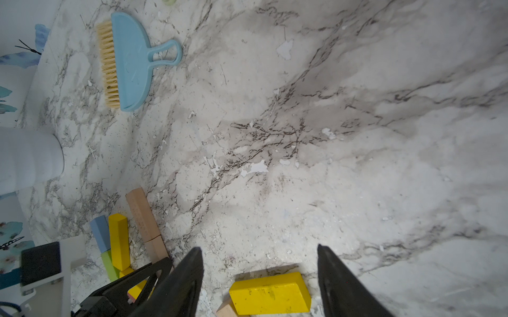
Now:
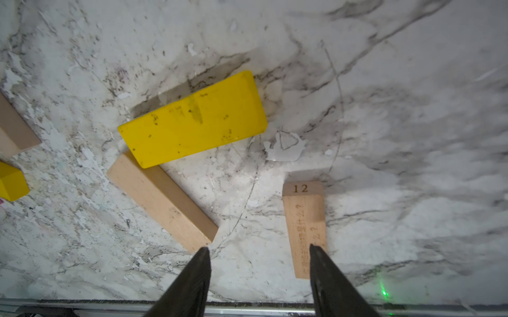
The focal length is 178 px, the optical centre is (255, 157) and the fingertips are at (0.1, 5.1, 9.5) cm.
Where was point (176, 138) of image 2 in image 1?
[260, 304]
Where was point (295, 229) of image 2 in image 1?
out of view
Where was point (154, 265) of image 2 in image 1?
out of view
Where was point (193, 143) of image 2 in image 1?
[269, 308]
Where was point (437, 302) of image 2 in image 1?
out of view
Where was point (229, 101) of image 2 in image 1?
[289, 292]
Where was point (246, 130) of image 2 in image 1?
[299, 308]
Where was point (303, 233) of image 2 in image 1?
out of view
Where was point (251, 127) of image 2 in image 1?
[302, 308]
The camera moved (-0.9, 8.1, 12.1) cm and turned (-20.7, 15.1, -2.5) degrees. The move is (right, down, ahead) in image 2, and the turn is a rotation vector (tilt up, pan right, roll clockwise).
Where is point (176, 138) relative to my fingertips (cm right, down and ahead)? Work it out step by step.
In image 1: (260, 304)
Lens distortion: small, but non-square pixels can throw off triangulation
Depth by eye ≈ 10.6 cm
Right of the camera = (x − centre x) × depth / focal length = (176 − 255) × 10.6 / 178 = -4.7 cm
Down from the camera = (y − centre y) × depth / focal length = (138 − 157) × 10.6 / 178 = -1.1 cm
Offset = (right, down, depth) − fingertips = (-4.7, -1.1, 10.6) − (0.1, 5.1, 9.5) = (-4.8, -6.2, 1.1) cm
Between the fingers? no
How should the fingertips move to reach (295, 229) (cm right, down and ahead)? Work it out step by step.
In image 1: out of view, so can't triangulate
Depth by eye ≈ 11.7 cm
Right of the camera ≈ 2.6 cm
Down from the camera ≈ 4.4 cm
Offset = (right, down, depth) − fingertips = (2.6, 4.4, 11.7) − (0.1, 5.1, 9.5) = (2.5, -0.7, 2.2) cm
Between the fingers? no
